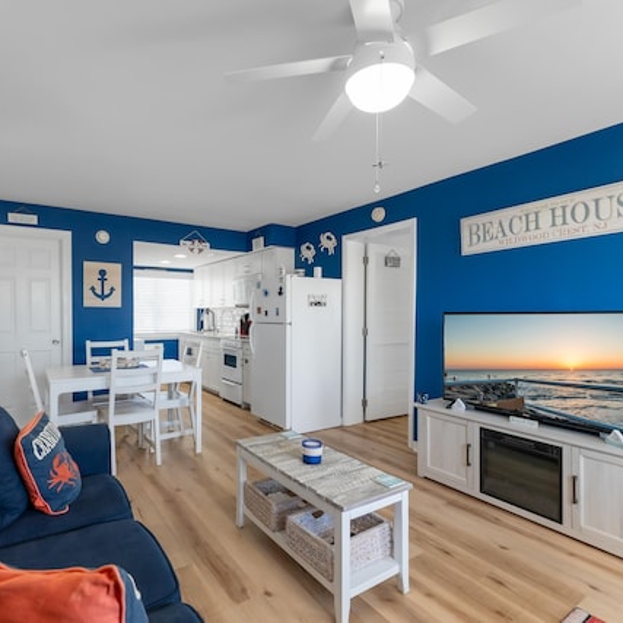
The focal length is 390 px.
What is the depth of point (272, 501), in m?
2.144
